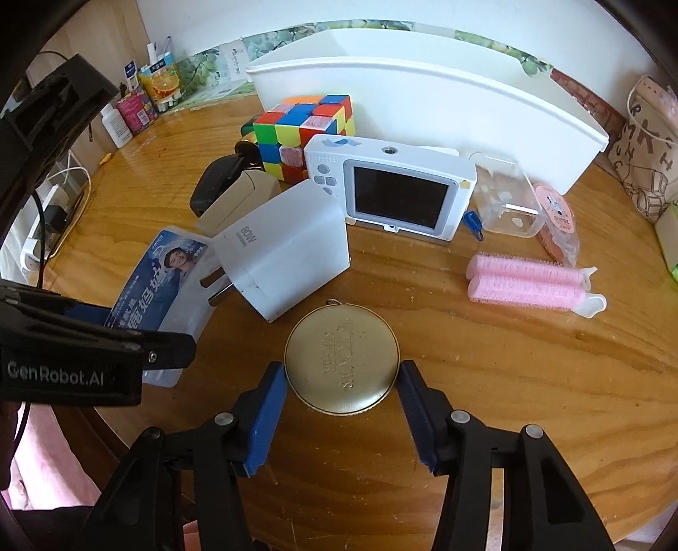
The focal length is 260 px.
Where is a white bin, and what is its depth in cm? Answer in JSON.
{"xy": [424, 98], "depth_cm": 13.9}
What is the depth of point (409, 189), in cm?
12.1
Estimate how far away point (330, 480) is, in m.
0.104
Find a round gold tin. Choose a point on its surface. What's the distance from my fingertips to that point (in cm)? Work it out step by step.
Where the fingertips would meet: at (345, 371), depth ~ 12.9 cm
Round gold tin: at (342, 359), depth ~ 10.9 cm
Ahead = object depth - fingertip depth = 10.9 - 12.9 = -2.0 cm
Right of the fingertips ~ -0.1 cm
Down from the fingertips ~ -1.1 cm
Straight-line distance = sqrt(ahead**2 + right**2 + down**2) = sqrt((-2.0)**2 + (-0.1)**2 + (-1.1)**2) = 2.3 cm
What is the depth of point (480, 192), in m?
0.168
